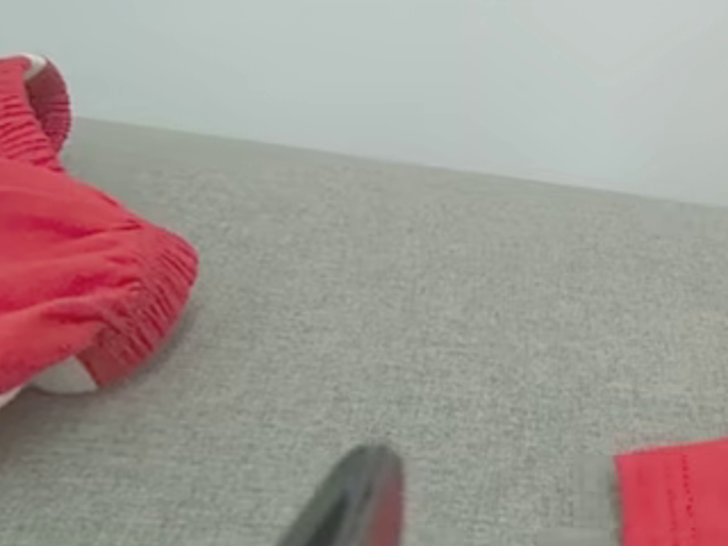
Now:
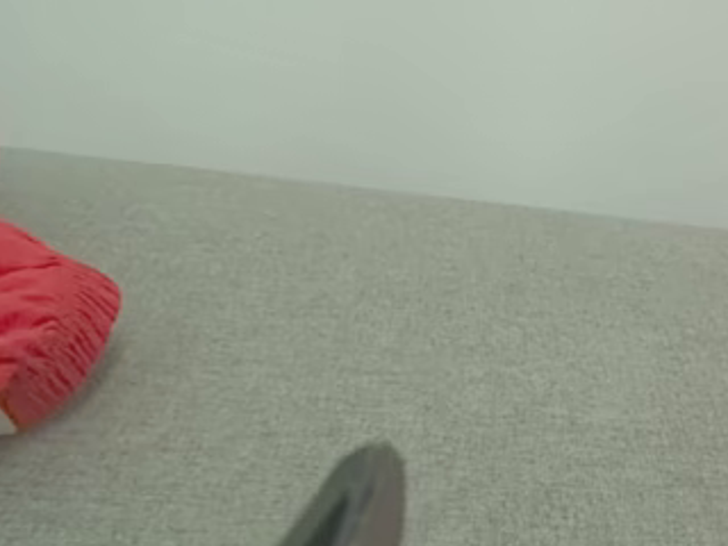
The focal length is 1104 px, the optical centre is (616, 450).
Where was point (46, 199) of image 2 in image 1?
[118, 167]
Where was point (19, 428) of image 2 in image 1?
[99, 386]
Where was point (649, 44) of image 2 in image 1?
[708, 28]
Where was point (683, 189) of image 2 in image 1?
out of view
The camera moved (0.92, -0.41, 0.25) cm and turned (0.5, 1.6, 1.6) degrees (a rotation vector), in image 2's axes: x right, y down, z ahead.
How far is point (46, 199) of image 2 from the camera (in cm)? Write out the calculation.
Same point in image 1: (118, 167)
Lens distortion: too large to triangulate
Estimated depth ≈ 38.5 cm
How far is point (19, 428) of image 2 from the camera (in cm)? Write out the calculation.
Same point in image 1: (99, 386)
Lens distortion: too large to triangulate
Estimated depth ≈ 26.5 cm
